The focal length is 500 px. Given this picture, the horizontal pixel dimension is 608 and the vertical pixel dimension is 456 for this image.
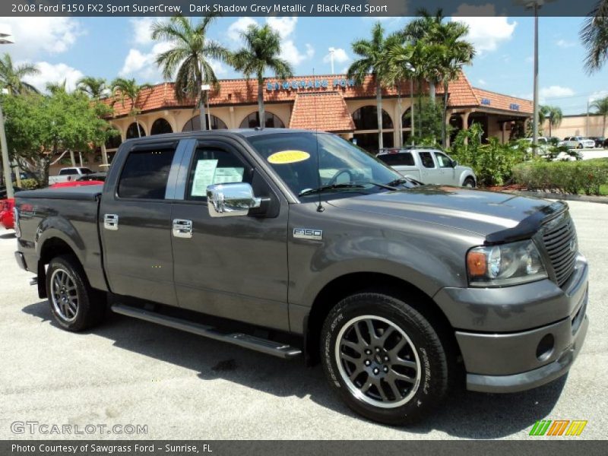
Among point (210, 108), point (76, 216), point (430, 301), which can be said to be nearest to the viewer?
point (430, 301)

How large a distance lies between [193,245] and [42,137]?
97.2 ft

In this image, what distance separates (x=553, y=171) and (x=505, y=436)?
14785 mm

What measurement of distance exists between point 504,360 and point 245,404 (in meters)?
1.84

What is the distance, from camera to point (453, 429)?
312 centimetres

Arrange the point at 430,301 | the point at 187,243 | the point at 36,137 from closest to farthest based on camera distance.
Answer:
the point at 430,301 < the point at 187,243 < the point at 36,137

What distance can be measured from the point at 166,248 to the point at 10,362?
197 centimetres

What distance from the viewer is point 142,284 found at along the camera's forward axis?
14.6 feet

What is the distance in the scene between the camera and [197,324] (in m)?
4.11

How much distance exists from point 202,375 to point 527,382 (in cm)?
253

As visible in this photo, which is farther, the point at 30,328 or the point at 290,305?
the point at 30,328

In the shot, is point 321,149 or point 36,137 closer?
point 321,149

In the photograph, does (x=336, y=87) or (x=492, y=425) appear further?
(x=336, y=87)

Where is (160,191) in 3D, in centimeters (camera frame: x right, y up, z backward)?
(-124, 32, -432)

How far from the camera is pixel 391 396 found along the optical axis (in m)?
3.16

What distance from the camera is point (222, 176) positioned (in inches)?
158

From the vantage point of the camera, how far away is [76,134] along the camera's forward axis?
30.4 m

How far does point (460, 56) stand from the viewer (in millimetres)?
28328

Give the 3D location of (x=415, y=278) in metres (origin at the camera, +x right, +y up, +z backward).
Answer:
(0.65, -0.29, -2.89)

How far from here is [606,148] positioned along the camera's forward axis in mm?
58500

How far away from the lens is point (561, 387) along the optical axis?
3557mm

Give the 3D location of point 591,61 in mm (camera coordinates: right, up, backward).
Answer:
(11146, 6434, -19328)

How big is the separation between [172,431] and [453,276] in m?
2.08
